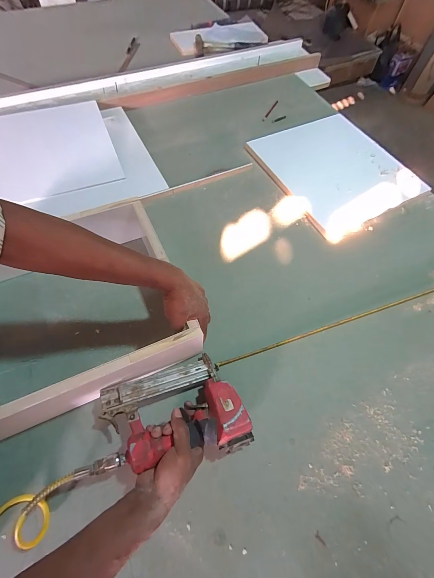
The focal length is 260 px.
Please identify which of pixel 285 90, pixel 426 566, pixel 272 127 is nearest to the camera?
pixel 426 566

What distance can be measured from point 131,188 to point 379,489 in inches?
33.67

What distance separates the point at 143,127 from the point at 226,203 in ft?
1.48

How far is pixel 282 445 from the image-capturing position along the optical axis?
0.46 metres

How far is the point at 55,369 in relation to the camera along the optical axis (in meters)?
0.50

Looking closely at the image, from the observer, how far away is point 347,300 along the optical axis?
621 mm

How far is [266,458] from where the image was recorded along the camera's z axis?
17.58 inches

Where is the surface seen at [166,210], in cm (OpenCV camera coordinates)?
(-13.4, -20.3, 71.5)

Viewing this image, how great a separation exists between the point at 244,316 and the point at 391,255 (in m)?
0.43

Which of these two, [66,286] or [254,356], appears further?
[66,286]

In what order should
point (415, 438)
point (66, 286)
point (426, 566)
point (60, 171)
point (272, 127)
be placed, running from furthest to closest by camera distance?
point (272, 127) → point (60, 171) → point (66, 286) → point (415, 438) → point (426, 566)

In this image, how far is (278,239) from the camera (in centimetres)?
70.0

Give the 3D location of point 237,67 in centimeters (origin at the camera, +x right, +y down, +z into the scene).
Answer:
(8.3, -88.7, 113.7)

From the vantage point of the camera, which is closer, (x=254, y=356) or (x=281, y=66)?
(x=254, y=356)

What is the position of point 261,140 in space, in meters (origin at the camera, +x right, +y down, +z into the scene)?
(0.143, -0.477, 0.898)

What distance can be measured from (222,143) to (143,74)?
1.576 ft

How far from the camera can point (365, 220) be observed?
0.76 m

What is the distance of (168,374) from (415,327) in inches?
21.90

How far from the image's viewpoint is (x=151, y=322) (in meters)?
0.56

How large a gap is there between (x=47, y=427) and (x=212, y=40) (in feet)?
5.30

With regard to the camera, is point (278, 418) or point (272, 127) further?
point (272, 127)

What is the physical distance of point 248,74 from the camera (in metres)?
1.09

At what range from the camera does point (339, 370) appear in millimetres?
540
